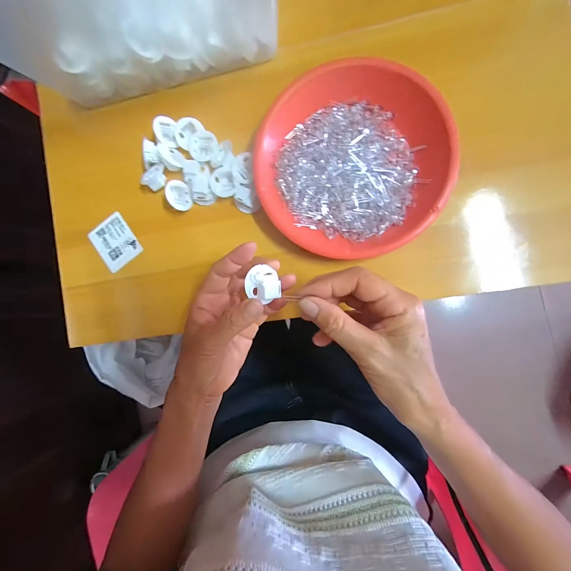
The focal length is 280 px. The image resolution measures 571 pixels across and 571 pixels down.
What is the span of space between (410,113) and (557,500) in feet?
3.34

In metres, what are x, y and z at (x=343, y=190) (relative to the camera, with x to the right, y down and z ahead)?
(0.060, -0.098, 0.283)

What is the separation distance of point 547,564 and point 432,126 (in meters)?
0.37

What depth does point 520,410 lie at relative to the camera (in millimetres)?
720

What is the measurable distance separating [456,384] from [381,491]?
2.383 ft

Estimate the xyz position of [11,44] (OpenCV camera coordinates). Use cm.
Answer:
(-26.1, -22.9, 26.3)

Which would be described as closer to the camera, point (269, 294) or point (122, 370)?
point (269, 294)

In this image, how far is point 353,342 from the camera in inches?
7.40

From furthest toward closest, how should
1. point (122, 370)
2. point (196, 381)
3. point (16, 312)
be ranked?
point (16, 312), point (122, 370), point (196, 381)

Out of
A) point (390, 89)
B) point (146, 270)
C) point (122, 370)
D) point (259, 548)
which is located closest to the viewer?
point (259, 548)

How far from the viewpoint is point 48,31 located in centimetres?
28.0

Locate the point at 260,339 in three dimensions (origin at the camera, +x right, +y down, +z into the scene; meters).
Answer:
(-0.035, 0.076, 0.393)

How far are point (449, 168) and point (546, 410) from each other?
80.1cm

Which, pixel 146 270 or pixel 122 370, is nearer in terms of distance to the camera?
pixel 146 270

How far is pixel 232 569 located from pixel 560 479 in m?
0.96

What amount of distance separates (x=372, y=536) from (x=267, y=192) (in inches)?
12.21

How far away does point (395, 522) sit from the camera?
212mm

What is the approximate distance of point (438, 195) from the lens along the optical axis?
0.27 meters

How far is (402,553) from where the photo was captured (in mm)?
193

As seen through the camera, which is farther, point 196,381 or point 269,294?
point 196,381

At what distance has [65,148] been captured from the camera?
0.36 meters

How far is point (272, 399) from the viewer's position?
1.229 ft

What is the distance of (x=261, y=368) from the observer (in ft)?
1.27
